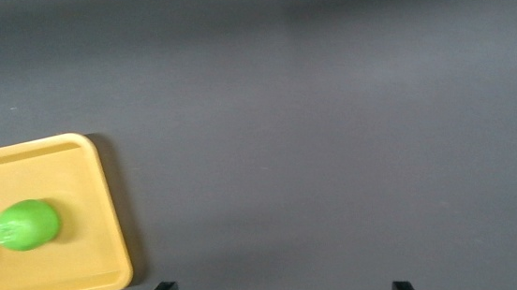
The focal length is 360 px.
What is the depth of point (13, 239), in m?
0.537
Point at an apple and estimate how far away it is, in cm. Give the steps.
Position in the image: (29, 224)
Edges: (30, 199), (30, 249)
Size in the image = 249 - 199 = 50 px
Physical size: about 7.9 cm
Distance from the camera = focal length * physical size / size in the image = 360 * 7.9 / 50 = 56.9 cm
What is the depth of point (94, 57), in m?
0.558
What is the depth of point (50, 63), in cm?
56.2
